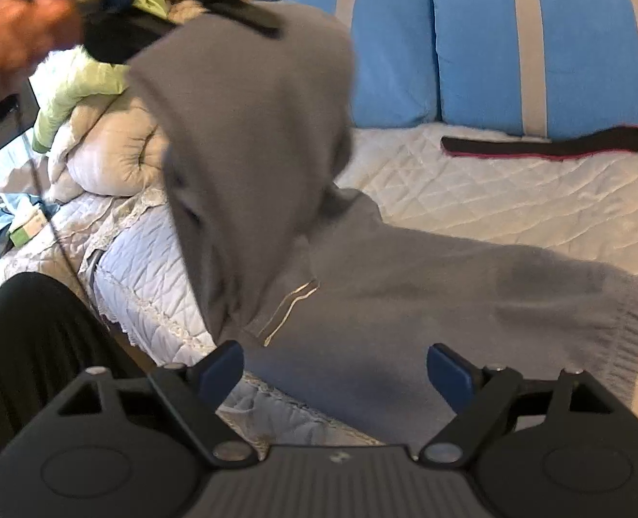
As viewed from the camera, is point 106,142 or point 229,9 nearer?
point 229,9

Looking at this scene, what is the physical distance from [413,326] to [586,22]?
0.55m

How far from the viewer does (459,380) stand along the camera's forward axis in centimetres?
10.1

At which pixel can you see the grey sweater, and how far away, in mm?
(388,293), 307 mm

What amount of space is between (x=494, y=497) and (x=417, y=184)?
1.601ft

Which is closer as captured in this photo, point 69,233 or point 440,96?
point 440,96

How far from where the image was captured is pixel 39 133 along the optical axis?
2.708 ft

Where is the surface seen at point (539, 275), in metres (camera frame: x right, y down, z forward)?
(0.181, 0.013, 0.257)

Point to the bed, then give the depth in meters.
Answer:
(509, 206), 0.393 meters

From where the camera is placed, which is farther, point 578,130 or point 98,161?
point 98,161

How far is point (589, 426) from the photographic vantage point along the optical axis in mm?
50

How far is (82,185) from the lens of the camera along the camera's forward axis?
0.82 metres

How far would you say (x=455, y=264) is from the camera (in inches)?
11.97

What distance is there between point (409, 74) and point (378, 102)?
8.6 cm

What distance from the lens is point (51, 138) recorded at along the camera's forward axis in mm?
822

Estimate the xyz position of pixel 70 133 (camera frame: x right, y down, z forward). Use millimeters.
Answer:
(-624, -311, 703)

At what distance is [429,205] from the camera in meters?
0.44

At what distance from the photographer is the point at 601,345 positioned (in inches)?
7.46

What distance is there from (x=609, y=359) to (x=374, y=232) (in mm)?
254
